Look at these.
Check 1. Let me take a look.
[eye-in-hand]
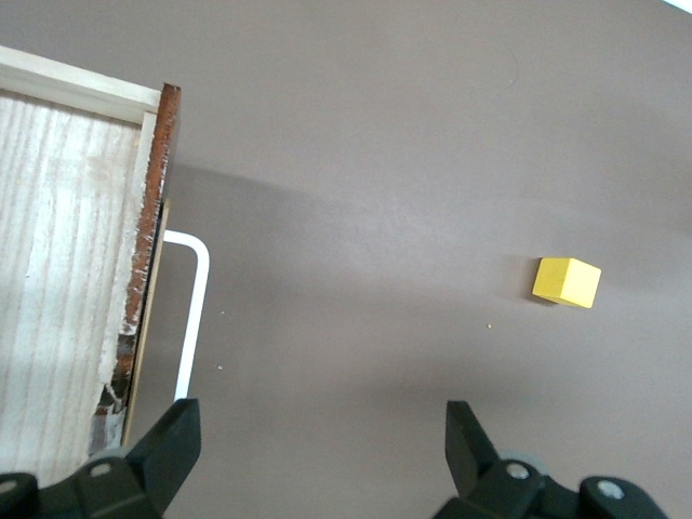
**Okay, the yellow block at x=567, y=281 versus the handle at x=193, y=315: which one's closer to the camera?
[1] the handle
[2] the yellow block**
1

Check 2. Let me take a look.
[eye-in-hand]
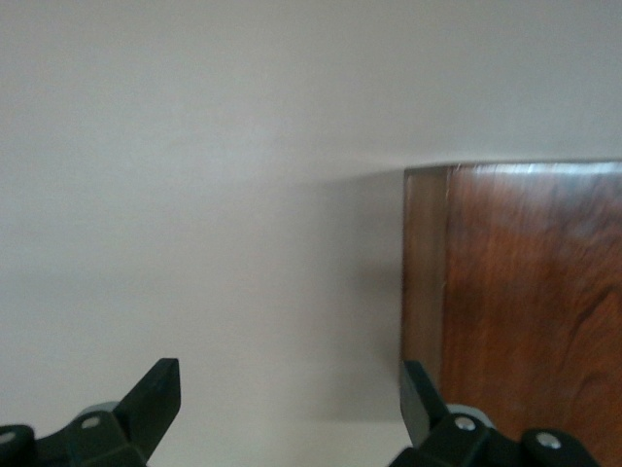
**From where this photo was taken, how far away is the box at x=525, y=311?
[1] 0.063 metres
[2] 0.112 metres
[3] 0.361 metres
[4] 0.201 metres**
3

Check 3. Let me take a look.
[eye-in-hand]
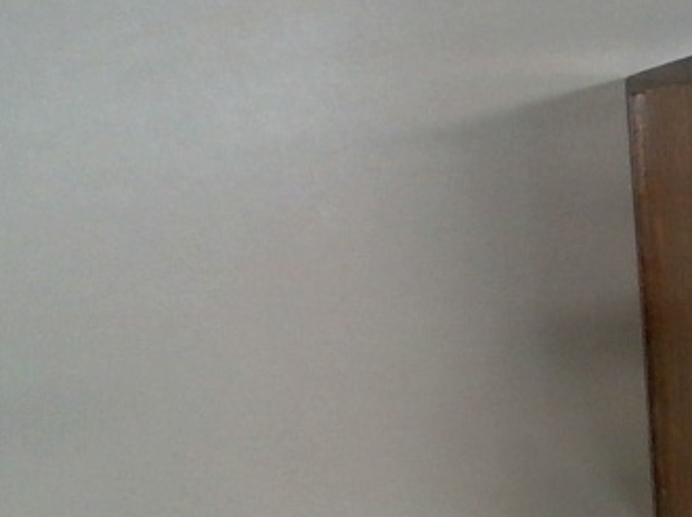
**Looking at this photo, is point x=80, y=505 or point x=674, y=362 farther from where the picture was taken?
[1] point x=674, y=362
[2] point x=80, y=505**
2

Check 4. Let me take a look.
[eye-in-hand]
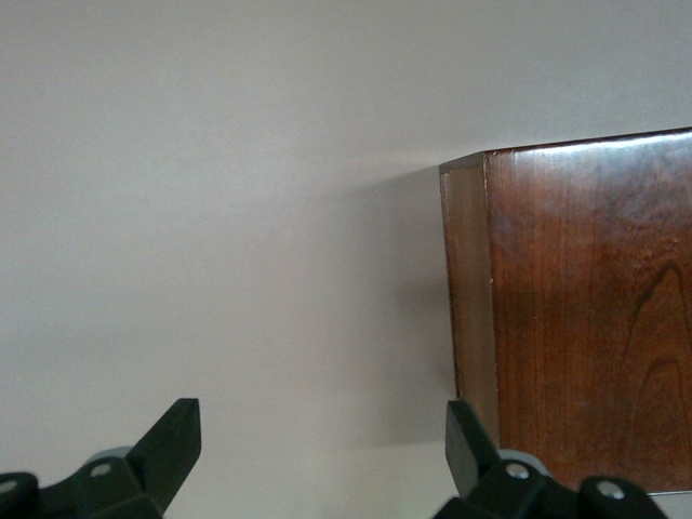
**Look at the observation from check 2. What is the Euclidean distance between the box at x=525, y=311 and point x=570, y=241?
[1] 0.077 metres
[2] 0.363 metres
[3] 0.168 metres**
1

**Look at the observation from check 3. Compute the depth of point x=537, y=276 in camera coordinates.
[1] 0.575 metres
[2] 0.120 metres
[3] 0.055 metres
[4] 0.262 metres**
1

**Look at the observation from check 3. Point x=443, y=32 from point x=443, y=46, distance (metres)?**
0.010 metres

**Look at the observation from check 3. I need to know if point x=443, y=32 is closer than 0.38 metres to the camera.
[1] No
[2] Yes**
1

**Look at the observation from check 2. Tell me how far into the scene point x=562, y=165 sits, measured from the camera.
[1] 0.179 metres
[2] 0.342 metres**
2

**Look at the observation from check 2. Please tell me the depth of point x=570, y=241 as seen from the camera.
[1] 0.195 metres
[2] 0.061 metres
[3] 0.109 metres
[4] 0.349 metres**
4

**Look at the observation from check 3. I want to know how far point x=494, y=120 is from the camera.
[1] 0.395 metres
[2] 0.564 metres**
2

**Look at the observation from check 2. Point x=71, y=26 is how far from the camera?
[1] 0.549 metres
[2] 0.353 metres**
1

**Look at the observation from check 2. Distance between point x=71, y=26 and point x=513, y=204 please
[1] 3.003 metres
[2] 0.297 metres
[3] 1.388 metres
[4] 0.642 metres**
4

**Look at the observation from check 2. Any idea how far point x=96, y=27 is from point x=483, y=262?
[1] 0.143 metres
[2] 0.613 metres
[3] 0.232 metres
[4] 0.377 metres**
2

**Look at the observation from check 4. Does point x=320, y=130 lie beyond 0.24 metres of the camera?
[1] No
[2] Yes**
2

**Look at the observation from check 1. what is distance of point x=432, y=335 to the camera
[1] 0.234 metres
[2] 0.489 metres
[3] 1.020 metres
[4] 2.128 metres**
2

